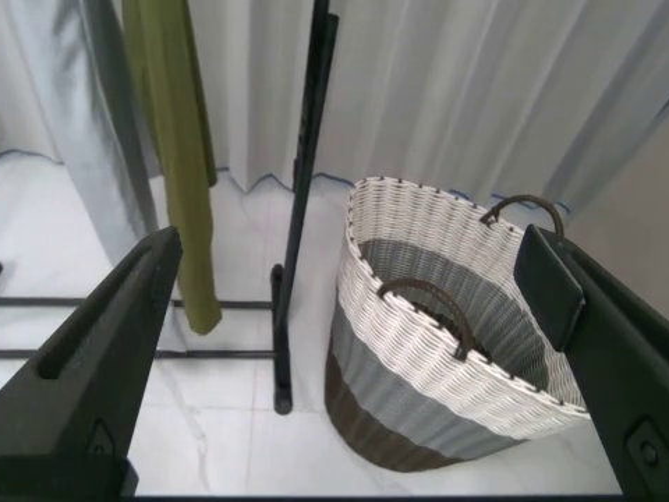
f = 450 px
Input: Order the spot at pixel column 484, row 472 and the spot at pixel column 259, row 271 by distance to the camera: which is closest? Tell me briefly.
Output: The spot at pixel column 484, row 472 is closer.
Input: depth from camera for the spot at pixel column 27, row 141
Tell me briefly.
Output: 1.40 m or so.
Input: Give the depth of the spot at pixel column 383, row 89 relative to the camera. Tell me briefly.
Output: Estimated at 1.33 m.
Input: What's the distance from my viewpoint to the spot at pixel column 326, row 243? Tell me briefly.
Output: Around 1.39 m.
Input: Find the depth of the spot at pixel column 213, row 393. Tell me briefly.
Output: Its depth is about 0.99 m.
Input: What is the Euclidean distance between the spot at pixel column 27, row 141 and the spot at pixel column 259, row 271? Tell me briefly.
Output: Close to 0.90 m.
